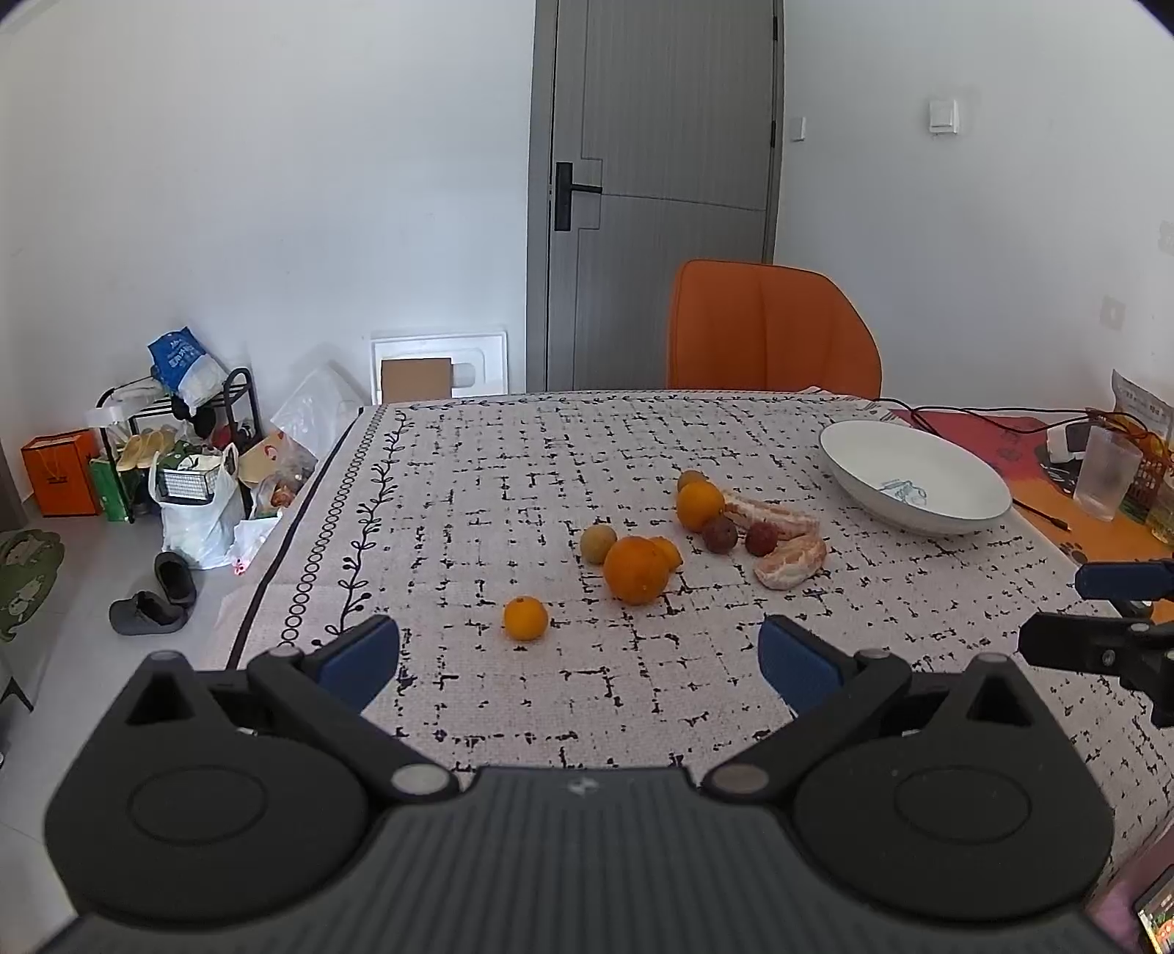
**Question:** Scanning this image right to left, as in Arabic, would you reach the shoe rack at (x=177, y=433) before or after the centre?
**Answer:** after

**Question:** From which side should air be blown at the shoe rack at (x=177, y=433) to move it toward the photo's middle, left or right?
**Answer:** left

